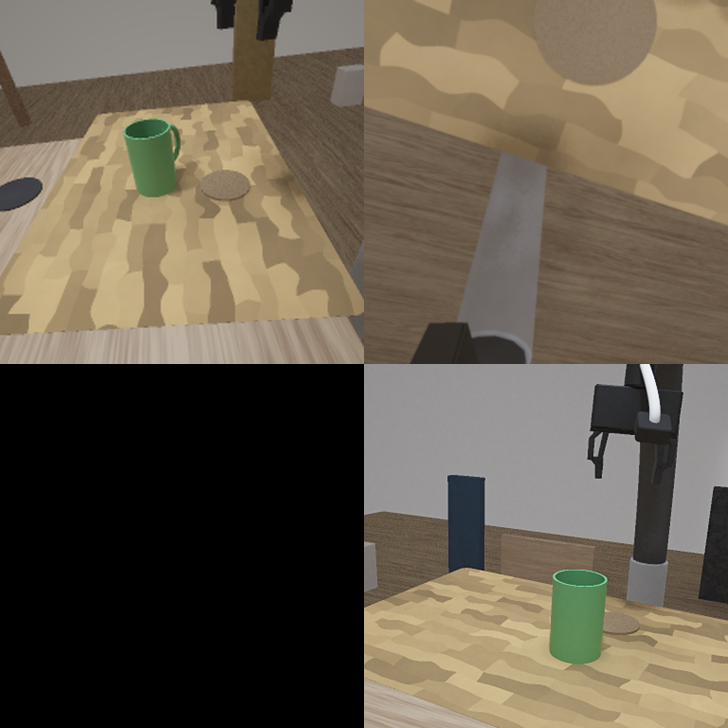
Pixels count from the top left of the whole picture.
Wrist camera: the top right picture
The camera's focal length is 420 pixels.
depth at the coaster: 29.5 centimeters
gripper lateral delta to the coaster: left: 0.7 centimeters
